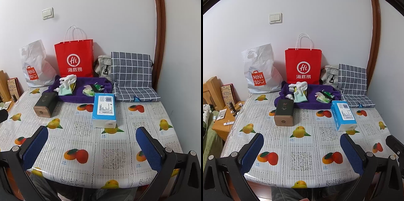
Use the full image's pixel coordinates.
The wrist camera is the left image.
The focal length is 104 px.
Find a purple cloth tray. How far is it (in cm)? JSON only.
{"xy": [80, 98], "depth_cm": 51.1}
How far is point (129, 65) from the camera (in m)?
0.56
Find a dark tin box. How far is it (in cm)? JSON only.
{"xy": [46, 104], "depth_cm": 43.2}
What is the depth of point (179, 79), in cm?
44.0
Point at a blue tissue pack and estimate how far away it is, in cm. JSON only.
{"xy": [104, 109], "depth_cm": 39.8}
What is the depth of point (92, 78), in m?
0.67
